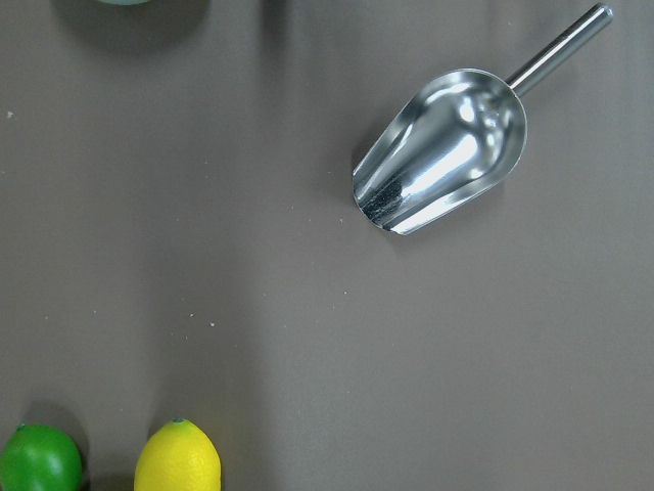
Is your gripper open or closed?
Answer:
Can't tell; the gripper isn't clearly visible.
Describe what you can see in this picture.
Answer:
A shiny metal scoop lies on a plain grey-brown surface, with a yellow lemon and a green lime-like fruit at the bottom left and the edge of a pale green object at the top.
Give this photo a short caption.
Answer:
Metal scoop and citrus-like fruits on a grey surface
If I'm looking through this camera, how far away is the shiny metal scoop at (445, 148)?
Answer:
0.386m
